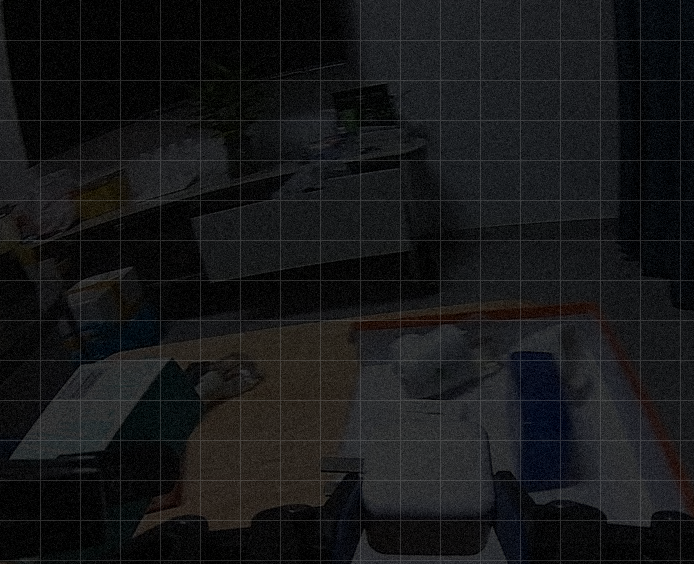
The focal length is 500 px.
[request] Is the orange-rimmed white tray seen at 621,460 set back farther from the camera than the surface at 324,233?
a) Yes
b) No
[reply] b
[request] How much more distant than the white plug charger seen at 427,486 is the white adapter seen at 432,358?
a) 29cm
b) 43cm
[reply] a
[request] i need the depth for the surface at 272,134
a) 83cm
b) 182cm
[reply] b
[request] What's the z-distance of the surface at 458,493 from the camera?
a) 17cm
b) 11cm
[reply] b
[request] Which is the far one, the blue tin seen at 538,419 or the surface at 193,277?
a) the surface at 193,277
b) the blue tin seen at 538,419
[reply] a
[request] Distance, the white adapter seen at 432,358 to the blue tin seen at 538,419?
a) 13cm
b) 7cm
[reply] a
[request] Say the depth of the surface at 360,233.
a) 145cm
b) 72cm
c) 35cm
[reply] a
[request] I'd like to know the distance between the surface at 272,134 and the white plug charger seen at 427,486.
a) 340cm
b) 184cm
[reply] b
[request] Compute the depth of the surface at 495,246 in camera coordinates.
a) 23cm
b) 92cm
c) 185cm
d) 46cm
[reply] c
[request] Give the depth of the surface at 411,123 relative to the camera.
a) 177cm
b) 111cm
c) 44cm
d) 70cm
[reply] a
